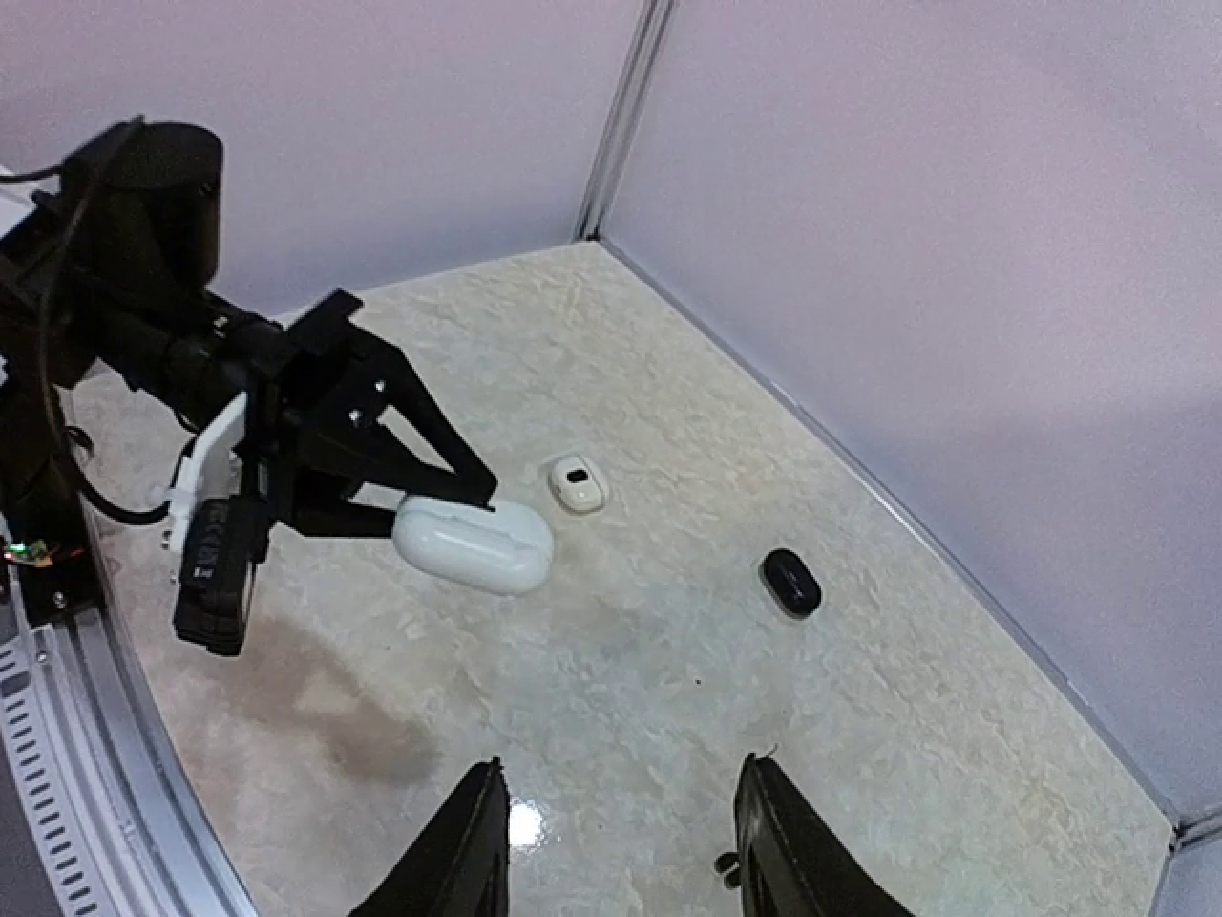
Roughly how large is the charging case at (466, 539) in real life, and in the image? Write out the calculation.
Real size ≈ 6.4 cm
Edge pixels: (396, 524), (551, 558)
Apparent size = √((551 − 396)² + (558 − 524)²) = 159 px
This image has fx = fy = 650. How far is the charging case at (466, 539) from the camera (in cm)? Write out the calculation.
Distance from the camera = focal length × real size ÷ apparent size = 650 × 6.4 ÷ 159 = 26.2 cm
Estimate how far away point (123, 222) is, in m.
0.19
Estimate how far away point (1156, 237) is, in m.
0.42
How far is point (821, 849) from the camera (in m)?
0.07
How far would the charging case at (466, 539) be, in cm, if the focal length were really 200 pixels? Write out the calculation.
Distance from the camera = focal length × real size ÷ apparent size = 200 × 6.4 ÷ 159 = 8.1 cm
